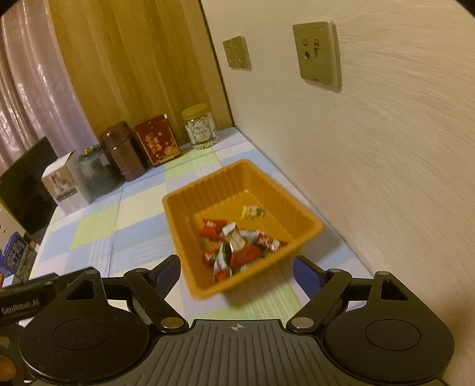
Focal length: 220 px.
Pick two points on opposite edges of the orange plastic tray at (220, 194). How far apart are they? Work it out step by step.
Real span ≈ 21.4 cm
Edges: (176, 252), (292, 196)
Span in pixels = √((292 − 176)² + (252 − 196)²) = 129 px
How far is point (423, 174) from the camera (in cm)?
15.3
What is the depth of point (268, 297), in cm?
31.6
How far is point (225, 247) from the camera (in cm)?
35.9
